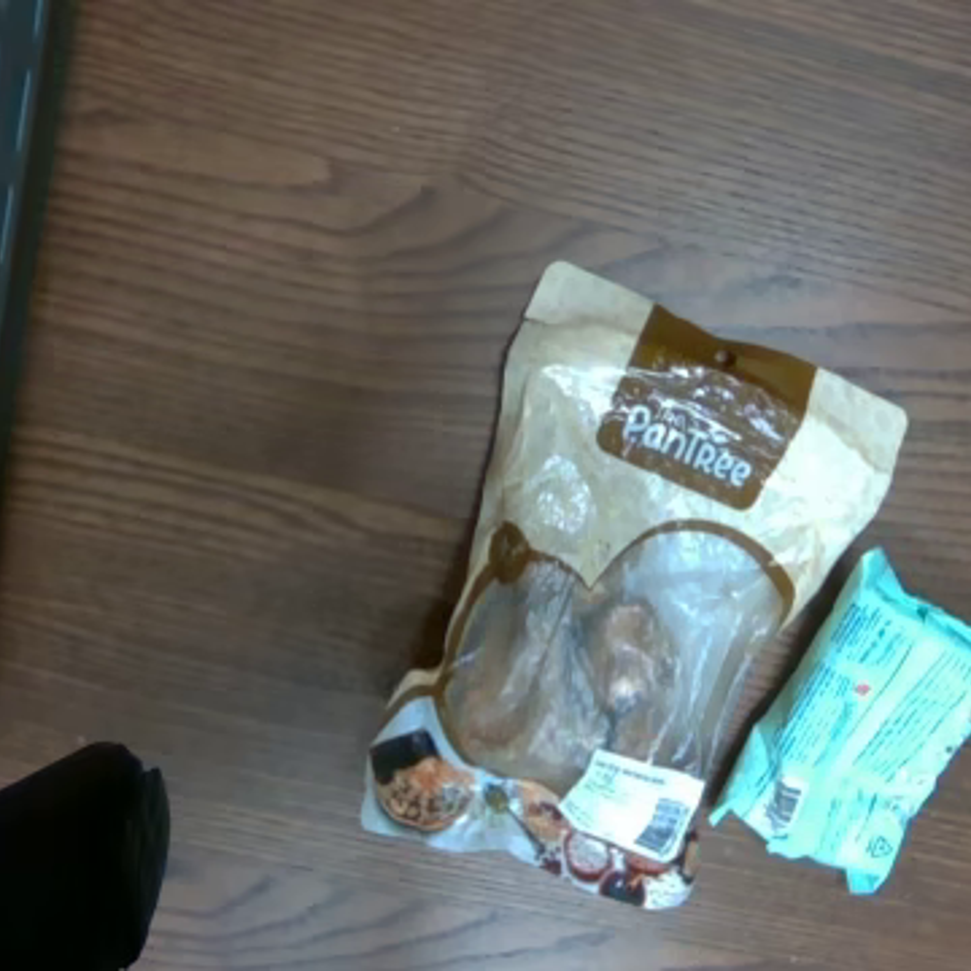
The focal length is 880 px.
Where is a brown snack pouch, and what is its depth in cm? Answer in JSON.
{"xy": [694, 457], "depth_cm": 33.6}
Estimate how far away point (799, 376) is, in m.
0.34
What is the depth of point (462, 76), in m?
0.33
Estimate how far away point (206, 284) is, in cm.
33.3
